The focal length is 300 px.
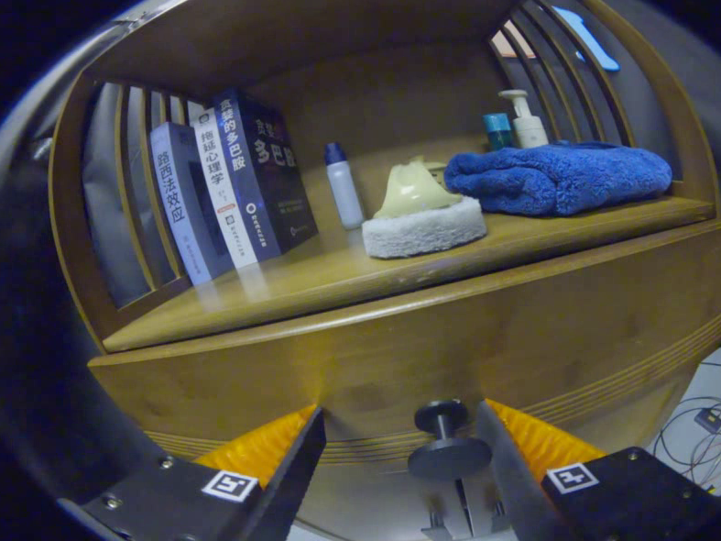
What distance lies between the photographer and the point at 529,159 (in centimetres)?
16.4

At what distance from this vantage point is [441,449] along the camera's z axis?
9.8 centimetres

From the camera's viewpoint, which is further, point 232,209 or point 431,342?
point 232,209

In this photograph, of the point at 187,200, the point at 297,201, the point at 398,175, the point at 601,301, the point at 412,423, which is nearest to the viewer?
the point at 601,301

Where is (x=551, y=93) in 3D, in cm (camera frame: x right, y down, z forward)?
(24.6, -29.7, 28.2)

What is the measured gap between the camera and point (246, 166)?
323 millimetres

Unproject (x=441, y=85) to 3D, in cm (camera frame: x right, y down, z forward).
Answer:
(12.0, -36.7, 40.7)

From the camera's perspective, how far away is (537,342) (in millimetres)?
121

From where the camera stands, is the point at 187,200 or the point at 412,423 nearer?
the point at 412,423

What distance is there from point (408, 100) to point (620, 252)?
448mm

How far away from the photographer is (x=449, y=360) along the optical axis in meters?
0.13

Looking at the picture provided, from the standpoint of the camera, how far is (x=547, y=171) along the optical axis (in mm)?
151

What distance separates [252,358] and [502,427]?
0.12 m

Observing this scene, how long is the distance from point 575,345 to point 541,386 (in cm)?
3.1

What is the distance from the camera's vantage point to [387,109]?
43.1 cm

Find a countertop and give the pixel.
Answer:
[319, 275]

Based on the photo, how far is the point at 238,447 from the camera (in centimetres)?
9.3

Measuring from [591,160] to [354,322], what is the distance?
185 mm
